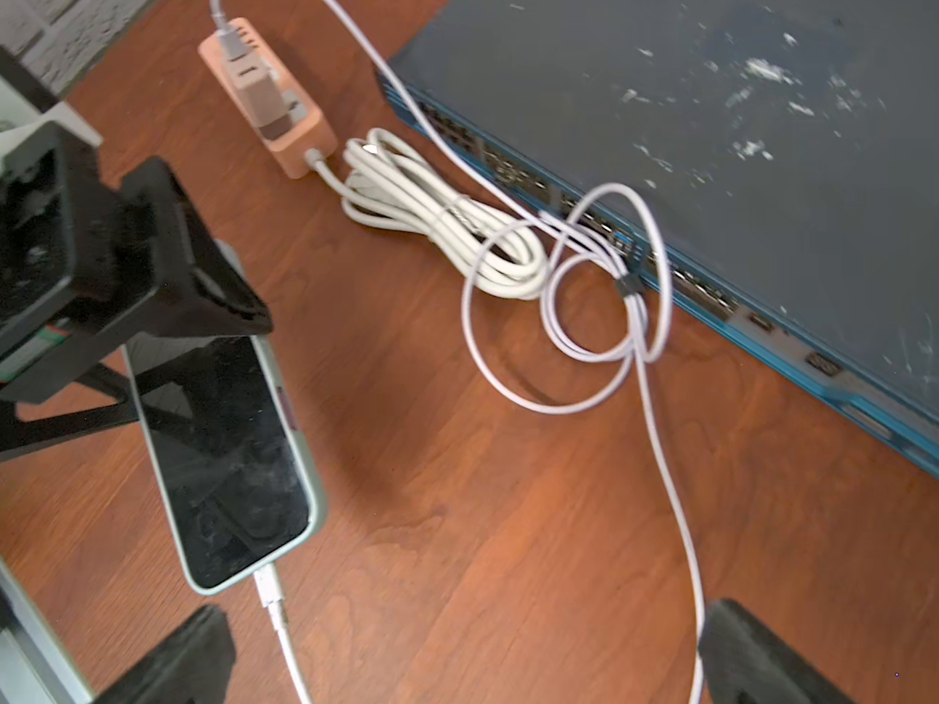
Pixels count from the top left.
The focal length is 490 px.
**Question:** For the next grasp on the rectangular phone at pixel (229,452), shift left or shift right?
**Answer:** Left

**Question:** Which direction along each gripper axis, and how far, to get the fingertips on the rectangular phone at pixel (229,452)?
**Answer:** 0.109 m left, 0.045 m down, 0.114 m forward

